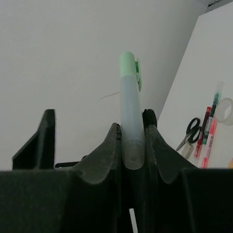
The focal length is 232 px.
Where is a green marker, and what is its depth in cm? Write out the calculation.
Location: (129, 109)
Endpoints: (120, 111), (141, 110)
Apparent span = sqrt((141 - 120)^2 + (111 - 110)^2) = 21 px
Real span: about 1.4 cm
Depth = focal length * real span / apparent span = 232 * 1.4 / 21 = 15.5 cm
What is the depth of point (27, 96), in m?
0.728
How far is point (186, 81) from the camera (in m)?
0.665
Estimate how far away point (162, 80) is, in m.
0.836
